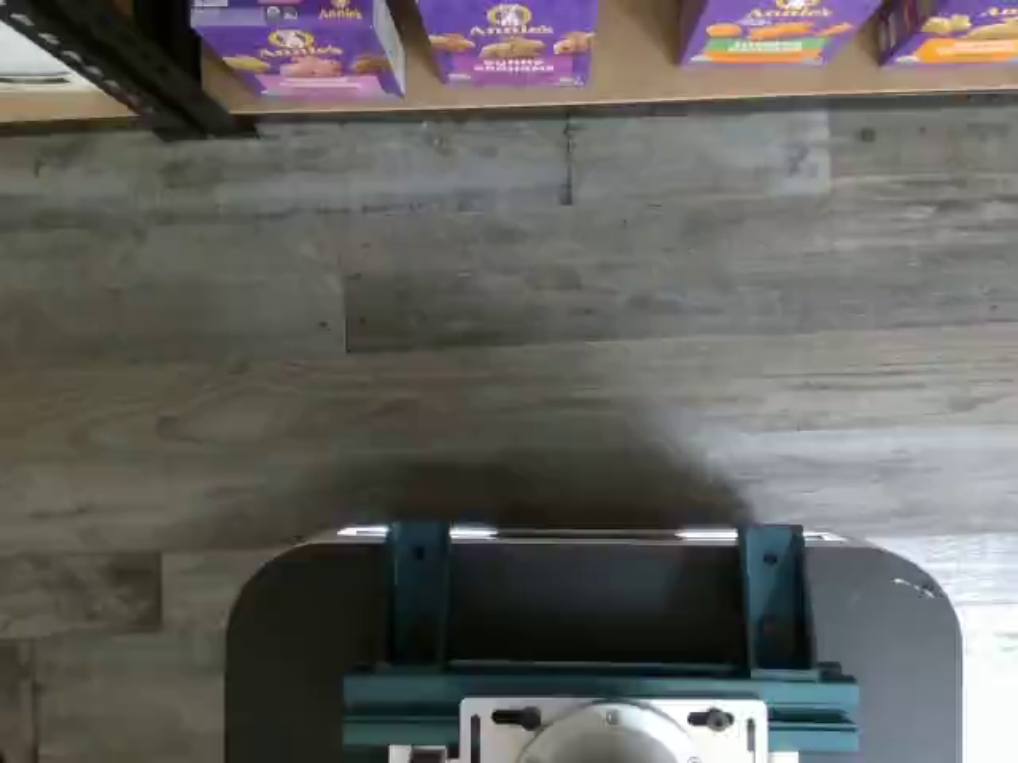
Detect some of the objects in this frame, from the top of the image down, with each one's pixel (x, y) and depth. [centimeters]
1. purple snack box: [473, 42]; 80.3 cm
2. purple snack box: [309, 50]; 77.6 cm

